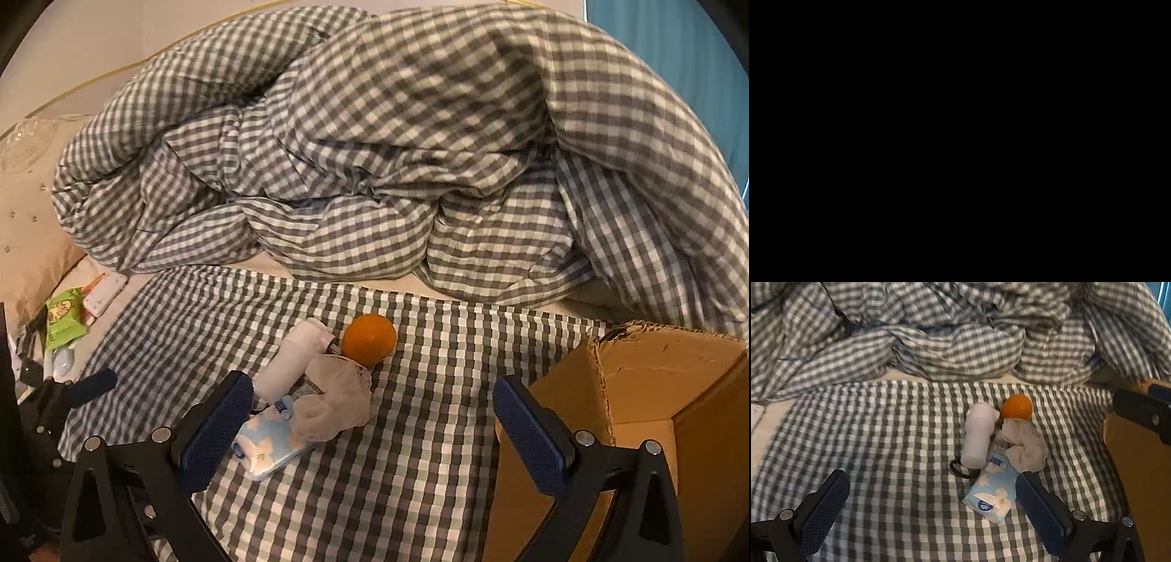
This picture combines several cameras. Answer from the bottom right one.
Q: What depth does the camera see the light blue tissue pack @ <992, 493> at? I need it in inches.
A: Estimated at 8.2 inches.
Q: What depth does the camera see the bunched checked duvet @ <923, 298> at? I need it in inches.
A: Estimated at 12.1 inches.
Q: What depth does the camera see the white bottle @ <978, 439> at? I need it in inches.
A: Estimated at 10.3 inches.
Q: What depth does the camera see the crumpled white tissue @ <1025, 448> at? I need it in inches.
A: Estimated at 9.3 inches.
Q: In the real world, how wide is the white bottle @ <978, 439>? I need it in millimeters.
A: 35 millimeters wide.
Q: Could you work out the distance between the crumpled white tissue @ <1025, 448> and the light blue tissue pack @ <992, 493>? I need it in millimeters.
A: approx 74 millimeters
